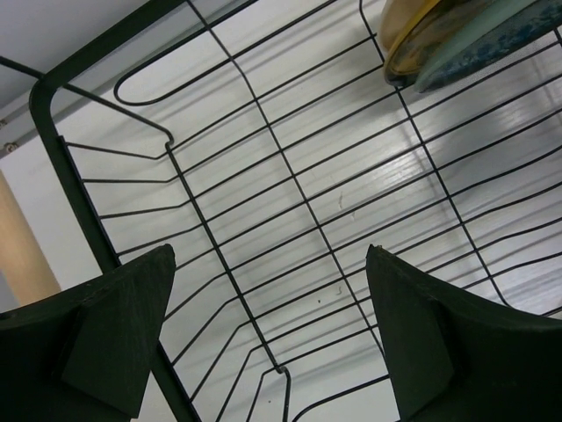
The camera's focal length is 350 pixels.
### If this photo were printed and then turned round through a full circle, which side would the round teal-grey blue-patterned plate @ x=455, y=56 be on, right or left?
Right.

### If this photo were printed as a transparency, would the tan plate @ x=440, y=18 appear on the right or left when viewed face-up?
Right.

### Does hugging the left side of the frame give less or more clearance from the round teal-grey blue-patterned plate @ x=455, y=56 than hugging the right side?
More.

